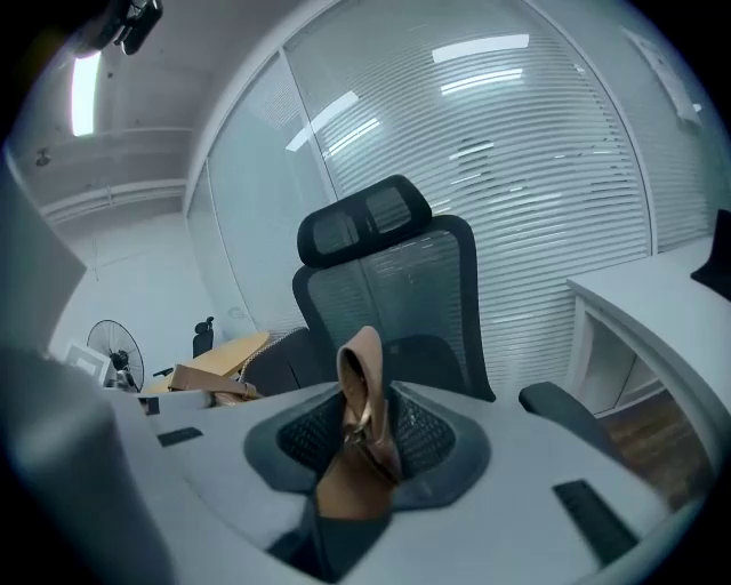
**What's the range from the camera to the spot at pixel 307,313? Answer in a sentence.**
In camera coordinates, the spot at pixel 307,313 has a depth of 51.6 cm.

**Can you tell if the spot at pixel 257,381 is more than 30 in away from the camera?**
no

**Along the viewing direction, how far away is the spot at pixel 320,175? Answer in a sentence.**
From the viewpoint of this photo, the spot at pixel 320,175 is 59.1 cm away.

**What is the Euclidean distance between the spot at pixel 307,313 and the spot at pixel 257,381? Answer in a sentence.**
A straight line from the spot at pixel 307,313 to the spot at pixel 257,381 would be 27.0 cm long.

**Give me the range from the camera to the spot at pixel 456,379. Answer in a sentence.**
In this image, the depth of the spot at pixel 456,379 is roughly 39.3 cm.

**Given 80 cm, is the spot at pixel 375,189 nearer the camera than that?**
yes

